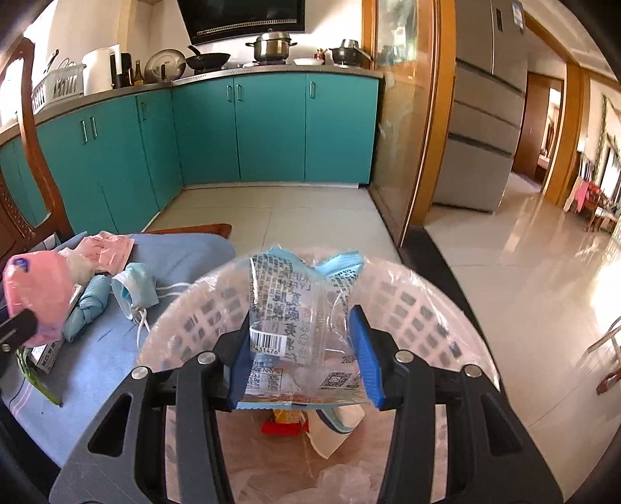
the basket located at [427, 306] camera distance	21 centimeters
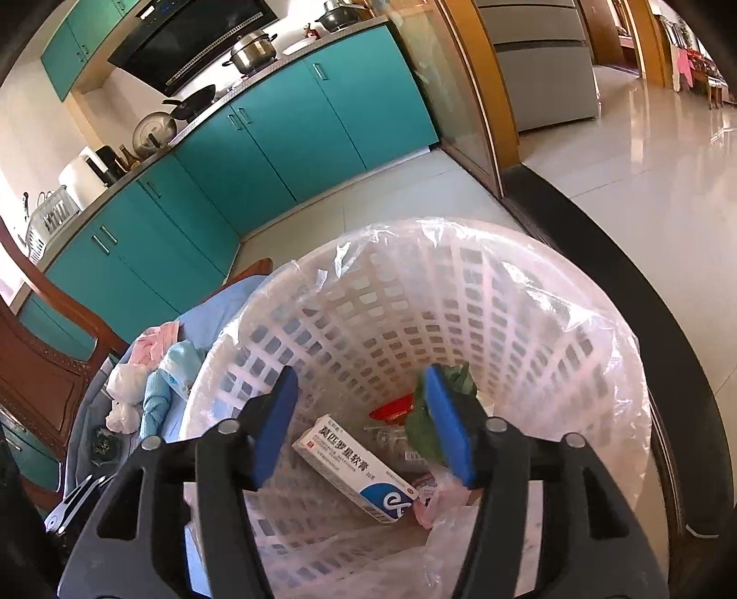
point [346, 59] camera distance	97 centimeters
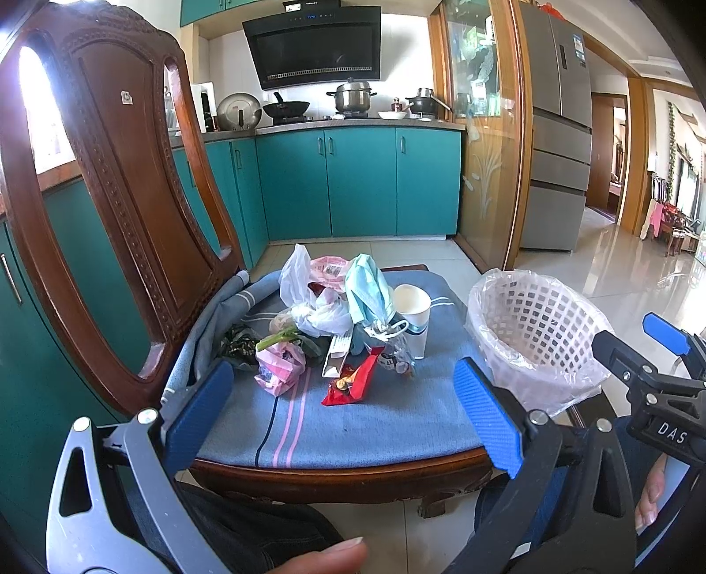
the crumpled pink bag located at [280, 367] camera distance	31 centimeters
